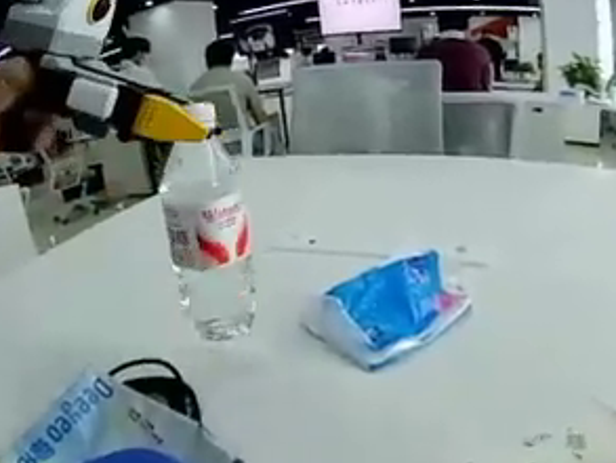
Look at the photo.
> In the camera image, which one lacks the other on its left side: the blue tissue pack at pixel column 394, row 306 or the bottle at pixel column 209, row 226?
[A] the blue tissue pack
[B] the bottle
B
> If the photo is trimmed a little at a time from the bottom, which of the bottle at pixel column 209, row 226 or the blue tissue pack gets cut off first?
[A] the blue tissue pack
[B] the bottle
A
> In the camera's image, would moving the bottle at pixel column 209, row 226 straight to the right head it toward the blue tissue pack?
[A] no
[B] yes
B
